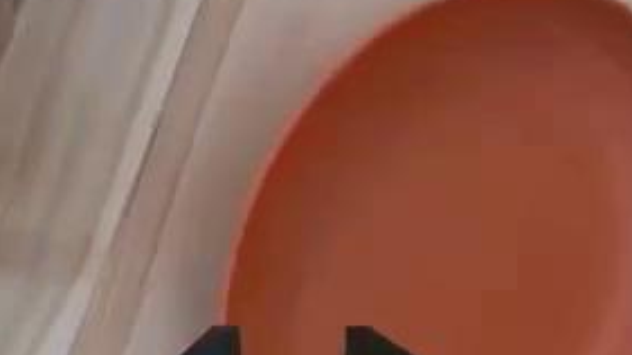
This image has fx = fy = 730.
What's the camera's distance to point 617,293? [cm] Roughly 30.3 cm.
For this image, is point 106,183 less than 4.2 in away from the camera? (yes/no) No.
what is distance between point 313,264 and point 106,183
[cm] Roughly 7.4 cm.
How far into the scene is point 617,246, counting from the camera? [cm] Roughly 29.9 cm.
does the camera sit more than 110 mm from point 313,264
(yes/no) Yes.
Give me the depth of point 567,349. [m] Roughly 0.302 m.
